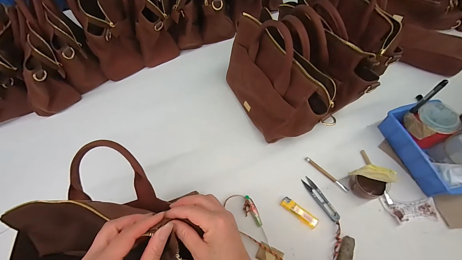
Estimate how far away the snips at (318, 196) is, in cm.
44.8
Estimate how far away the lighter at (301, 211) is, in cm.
43.4
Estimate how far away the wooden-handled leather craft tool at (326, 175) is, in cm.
47.3
